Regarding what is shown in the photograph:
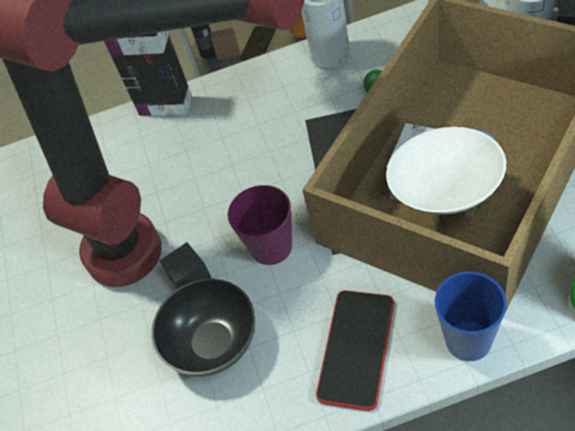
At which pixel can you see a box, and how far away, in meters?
(151, 74), 1.152 meters

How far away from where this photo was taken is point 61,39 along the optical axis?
0.787 meters

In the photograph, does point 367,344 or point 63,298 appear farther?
point 63,298

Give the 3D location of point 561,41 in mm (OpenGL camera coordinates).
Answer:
(367, 233, -1042)

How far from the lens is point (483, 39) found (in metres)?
1.112

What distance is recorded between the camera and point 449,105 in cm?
113.5

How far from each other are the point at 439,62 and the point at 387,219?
1.296 feet

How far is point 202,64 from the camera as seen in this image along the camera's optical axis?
2.526 metres

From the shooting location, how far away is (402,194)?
947mm

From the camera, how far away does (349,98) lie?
118.0 cm

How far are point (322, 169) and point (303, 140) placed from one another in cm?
20.0

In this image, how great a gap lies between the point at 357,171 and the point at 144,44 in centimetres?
35.3

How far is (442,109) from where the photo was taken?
1133 mm

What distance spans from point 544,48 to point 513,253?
0.367m

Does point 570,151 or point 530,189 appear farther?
point 530,189

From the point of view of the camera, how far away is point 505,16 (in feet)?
3.473

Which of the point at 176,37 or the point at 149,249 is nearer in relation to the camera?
the point at 149,249

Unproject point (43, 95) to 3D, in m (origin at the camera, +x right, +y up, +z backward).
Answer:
(-0.258, 0.127, -0.822)
